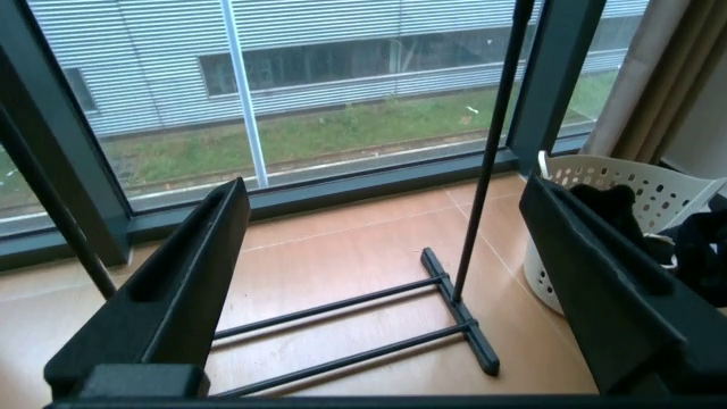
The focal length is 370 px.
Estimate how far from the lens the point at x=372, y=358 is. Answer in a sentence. The point at x=372, y=358 sits about 884 millimetres away.
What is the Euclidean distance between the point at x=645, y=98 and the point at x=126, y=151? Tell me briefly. About 1659 millimetres, straight-line.
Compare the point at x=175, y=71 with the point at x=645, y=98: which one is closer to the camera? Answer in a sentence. The point at x=175, y=71 is nearer the lens.
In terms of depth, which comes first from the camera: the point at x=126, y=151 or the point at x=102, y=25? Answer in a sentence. The point at x=102, y=25 is nearer.
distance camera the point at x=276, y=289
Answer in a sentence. I'd estimate 1065 millimetres.
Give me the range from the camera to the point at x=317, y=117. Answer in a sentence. It's roughly 1218 millimetres from the lens.
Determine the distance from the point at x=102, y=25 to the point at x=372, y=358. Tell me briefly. About 1069 millimetres, straight-line.
